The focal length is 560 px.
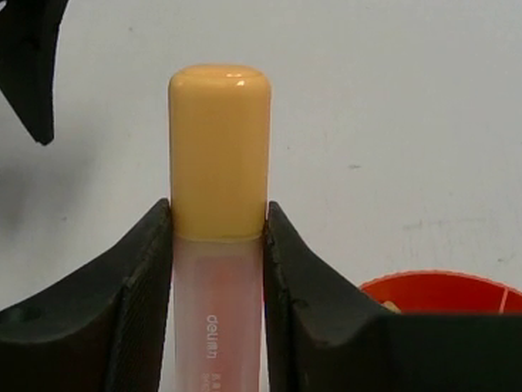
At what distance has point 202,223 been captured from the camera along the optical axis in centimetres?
13.6

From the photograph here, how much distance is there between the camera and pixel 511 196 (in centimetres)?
40.6

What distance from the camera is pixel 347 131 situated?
449 millimetres

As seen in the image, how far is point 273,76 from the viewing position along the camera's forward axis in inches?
19.35

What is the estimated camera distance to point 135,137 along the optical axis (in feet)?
1.481

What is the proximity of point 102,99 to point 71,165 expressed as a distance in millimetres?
75

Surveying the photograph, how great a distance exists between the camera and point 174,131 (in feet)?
0.426

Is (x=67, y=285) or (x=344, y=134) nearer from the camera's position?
(x=67, y=285)

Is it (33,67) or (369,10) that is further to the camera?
(369,10)

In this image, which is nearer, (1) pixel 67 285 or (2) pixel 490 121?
(1) pixel 67 285

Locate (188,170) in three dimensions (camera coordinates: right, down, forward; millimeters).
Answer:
(-17, -6, 131)

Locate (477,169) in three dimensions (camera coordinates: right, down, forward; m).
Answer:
(0.162, -0.020, 0.422)

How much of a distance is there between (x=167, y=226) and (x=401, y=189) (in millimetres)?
311

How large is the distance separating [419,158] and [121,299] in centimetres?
37.6

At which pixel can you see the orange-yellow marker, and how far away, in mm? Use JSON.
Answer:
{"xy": [221, 152], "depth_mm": 129}

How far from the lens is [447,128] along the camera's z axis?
448 millimetres

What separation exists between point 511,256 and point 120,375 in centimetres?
35.0

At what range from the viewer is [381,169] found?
16.73 inches
